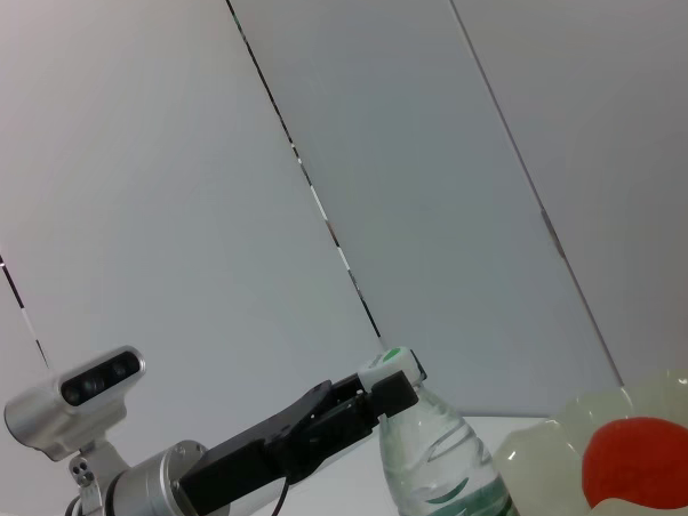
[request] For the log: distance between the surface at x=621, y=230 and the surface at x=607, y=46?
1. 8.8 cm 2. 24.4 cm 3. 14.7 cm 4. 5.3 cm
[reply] 3. 14.7 cm
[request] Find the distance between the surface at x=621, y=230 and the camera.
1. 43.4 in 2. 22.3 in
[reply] 2. 22.3 in
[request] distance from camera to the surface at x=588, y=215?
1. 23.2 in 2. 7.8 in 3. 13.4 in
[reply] 1. 23.2 in
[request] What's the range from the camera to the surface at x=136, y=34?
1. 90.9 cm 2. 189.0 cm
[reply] 1. 90.9 cm
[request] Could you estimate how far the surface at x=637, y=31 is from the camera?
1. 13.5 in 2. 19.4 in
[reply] 2. 19.4 in
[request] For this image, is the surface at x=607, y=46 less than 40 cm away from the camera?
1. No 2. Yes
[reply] 1. No
